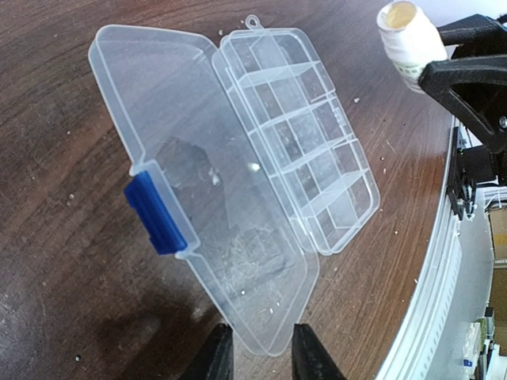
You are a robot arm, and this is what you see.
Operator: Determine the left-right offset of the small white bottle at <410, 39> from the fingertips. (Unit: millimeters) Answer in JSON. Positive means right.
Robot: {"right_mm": 65}
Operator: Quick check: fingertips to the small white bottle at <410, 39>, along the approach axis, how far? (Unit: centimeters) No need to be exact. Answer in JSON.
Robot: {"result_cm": 5}
